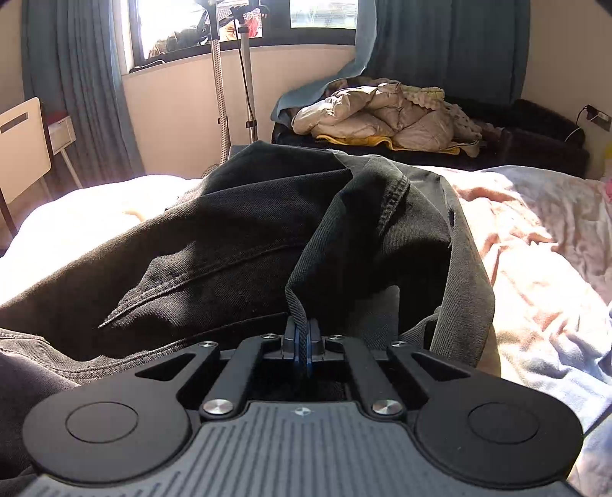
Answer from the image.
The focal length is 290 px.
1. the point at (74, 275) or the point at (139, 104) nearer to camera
point at (74, 275)
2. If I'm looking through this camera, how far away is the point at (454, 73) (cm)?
119.6
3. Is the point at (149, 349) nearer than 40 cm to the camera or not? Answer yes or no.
yes
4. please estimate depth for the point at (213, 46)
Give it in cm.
86.7
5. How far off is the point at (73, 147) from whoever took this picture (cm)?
114.6
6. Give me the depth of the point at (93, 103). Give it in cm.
104.0
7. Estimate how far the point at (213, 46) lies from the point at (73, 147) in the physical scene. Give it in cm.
101.3
